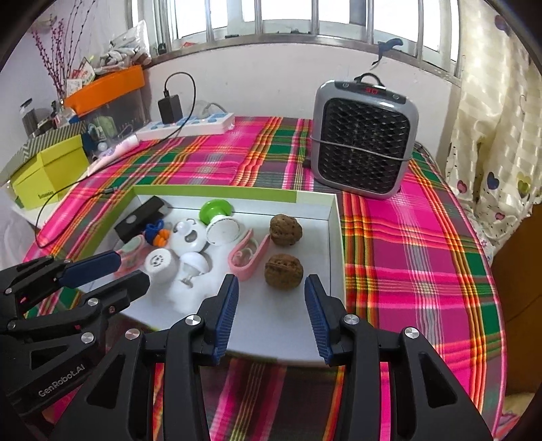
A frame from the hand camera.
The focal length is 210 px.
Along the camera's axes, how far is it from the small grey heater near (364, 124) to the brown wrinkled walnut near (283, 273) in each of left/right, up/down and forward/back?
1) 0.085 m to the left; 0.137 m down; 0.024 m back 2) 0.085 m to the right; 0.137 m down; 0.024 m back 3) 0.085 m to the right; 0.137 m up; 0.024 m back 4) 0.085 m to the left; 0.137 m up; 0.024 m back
1) 0.085 m to the left; 0.137 m down; 0.024 m back

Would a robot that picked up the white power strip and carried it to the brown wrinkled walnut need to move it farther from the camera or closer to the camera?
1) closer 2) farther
1) closer

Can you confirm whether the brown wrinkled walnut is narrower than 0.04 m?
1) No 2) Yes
2) Yes

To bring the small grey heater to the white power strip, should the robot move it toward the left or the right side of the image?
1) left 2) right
1) left

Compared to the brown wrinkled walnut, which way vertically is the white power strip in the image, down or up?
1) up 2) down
1) up

